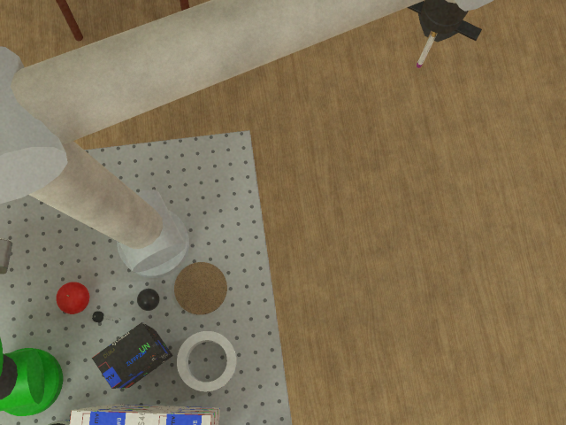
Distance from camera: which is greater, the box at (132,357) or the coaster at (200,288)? The coaster is deeper.
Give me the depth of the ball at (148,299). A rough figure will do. Depth: 1.2 meters.
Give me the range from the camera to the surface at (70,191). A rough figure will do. About 0.7 meters from the camera.
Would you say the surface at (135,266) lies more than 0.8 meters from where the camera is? yes
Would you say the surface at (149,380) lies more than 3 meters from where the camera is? no
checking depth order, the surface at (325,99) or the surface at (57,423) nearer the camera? The surface at (57,423) is nearer the lens.
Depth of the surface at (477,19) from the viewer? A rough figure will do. About 2.3 meters from the camera.
